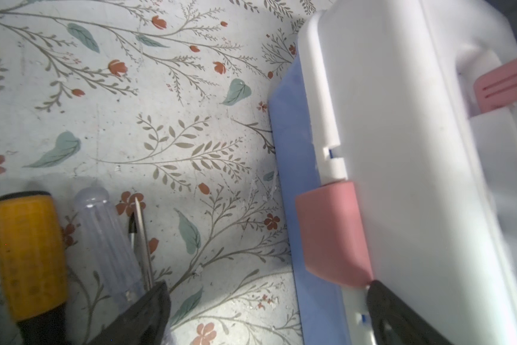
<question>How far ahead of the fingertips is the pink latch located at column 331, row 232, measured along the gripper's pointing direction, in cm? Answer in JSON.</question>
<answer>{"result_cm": 2.4}</answer>
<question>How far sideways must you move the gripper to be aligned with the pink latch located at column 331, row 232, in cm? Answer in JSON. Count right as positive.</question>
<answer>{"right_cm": 3.5}</answer>
